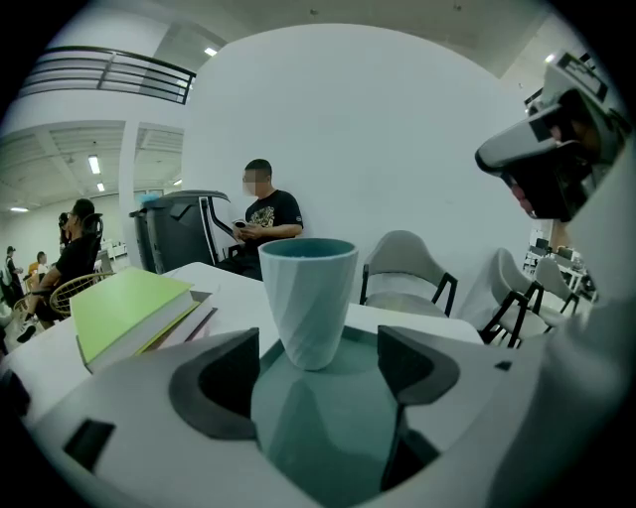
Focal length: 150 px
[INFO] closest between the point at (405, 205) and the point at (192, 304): the point at (192, 304)
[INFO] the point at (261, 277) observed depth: 0.807 m
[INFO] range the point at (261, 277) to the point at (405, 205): 0.987 m
